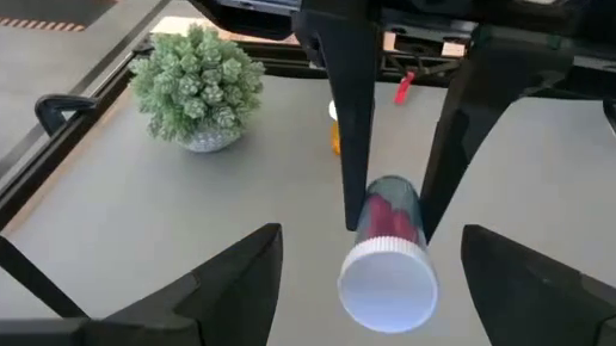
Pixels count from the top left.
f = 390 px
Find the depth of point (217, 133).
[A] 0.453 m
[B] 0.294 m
A
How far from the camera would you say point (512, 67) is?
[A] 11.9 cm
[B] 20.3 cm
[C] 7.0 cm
A
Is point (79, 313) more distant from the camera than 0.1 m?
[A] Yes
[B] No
A
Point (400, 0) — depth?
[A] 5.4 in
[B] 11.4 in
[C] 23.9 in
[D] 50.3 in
A
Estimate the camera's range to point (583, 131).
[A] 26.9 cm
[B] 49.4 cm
B
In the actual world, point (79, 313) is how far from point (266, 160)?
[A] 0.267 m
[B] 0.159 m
A
